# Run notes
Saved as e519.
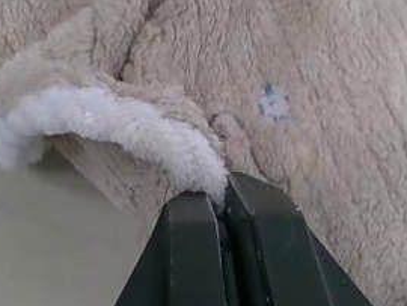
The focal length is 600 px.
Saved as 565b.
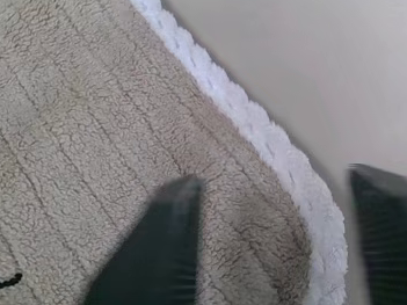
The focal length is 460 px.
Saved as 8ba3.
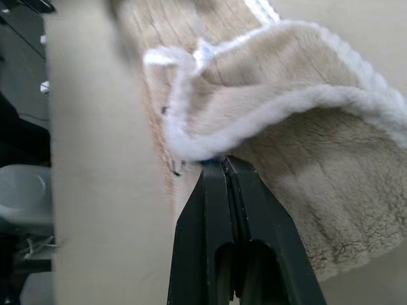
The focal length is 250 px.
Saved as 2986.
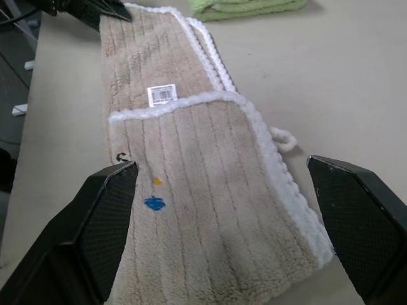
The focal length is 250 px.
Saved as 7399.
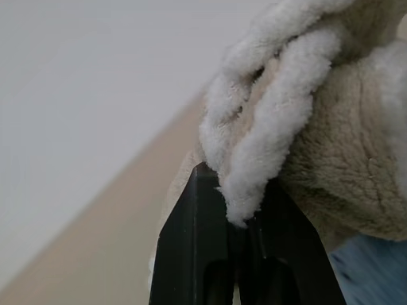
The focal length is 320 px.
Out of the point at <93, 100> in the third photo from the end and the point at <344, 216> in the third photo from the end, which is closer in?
The point at <344, 216> in the third photo from the end sits closer.
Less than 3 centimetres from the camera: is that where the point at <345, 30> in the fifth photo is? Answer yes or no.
no
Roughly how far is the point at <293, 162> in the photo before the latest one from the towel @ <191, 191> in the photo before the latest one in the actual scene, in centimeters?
It's about 7.5 centimetres.
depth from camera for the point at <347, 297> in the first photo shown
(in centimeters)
It's roughly 6.8 centimetres from the lens.
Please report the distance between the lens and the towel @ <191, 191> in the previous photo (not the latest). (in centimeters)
The camera is 16.5 centimetres from the towel @ <191, 191> in the previous photo (not the latest).
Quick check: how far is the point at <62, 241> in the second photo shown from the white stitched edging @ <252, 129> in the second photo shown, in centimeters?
It's about 6.1 centimetres.
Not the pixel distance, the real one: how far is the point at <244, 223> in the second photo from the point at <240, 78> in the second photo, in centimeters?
roughly 4.8 centimetres
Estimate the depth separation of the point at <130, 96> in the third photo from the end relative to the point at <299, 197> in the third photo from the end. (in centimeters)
Around 9.2 centimetres deeper.
